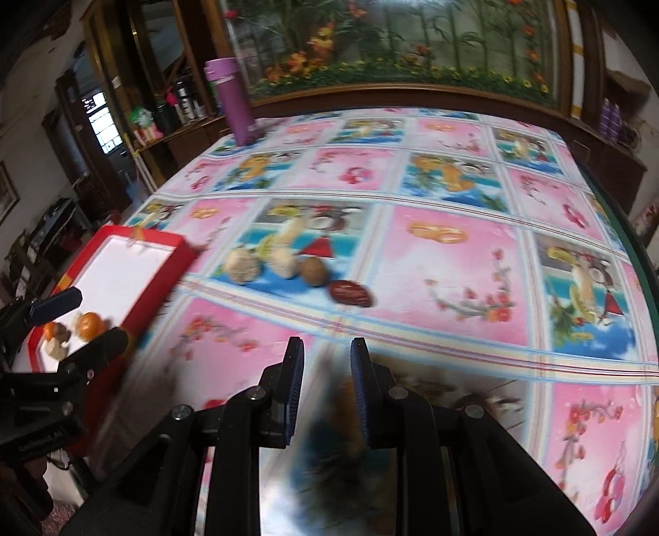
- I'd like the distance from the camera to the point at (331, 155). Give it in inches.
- 13.5 in
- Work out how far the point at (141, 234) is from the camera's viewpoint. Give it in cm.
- 26.3 cm
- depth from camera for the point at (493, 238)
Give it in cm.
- 18.8 cm
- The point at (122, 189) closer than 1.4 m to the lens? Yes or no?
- no
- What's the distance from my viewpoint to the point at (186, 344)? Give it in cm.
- 17.5 cm
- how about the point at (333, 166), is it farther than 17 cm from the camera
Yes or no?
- yes
